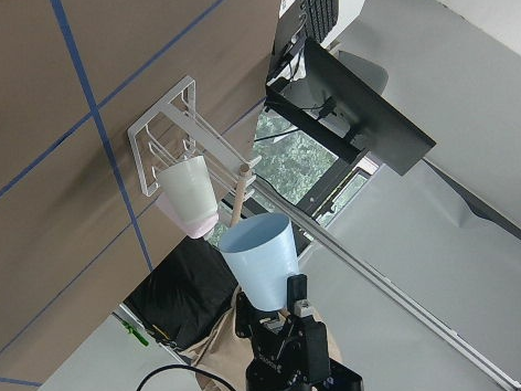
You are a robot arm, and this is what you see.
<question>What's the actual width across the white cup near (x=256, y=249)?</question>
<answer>~2.8in</answer>
